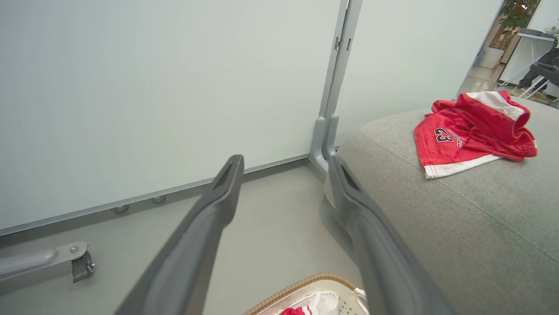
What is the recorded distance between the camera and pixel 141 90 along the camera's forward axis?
0.495 meters

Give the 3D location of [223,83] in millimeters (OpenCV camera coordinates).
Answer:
(-152, -226, 574)

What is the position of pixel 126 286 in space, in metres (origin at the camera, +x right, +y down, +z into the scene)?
(-0.321, 0.248, 0.435)

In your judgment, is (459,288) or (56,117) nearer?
(459,288)

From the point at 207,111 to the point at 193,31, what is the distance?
7.77 inches

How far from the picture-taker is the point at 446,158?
15.08 inches

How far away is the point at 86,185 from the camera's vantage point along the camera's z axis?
56.2 cm

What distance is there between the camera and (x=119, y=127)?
0.520 meters

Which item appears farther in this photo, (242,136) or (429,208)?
(242,136)

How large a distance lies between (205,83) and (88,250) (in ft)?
1.606

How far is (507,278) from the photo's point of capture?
0.963 ft

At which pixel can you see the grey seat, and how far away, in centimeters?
[458,227], 33.6 centimeters

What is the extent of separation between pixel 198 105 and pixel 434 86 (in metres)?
1.068

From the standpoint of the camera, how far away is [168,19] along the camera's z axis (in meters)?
0.440

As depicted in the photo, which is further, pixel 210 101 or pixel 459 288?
pixel 210 101

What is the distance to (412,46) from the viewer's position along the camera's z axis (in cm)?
79.7

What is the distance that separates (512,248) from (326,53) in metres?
0.631

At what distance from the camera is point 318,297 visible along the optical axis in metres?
0.402
